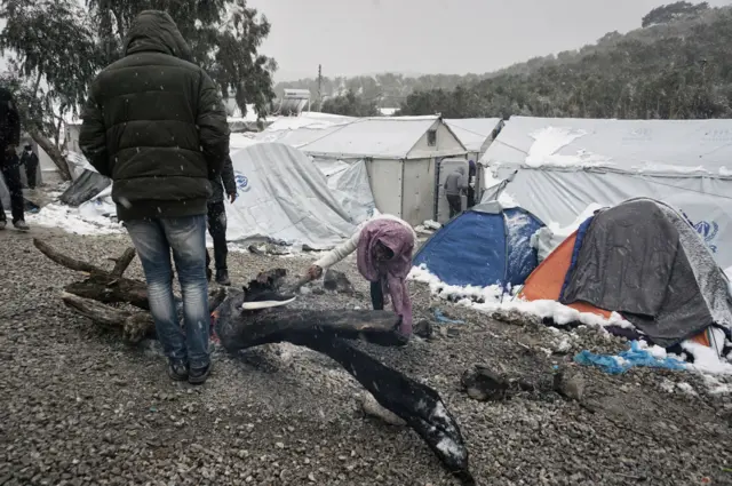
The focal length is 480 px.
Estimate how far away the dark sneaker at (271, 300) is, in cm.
332.4
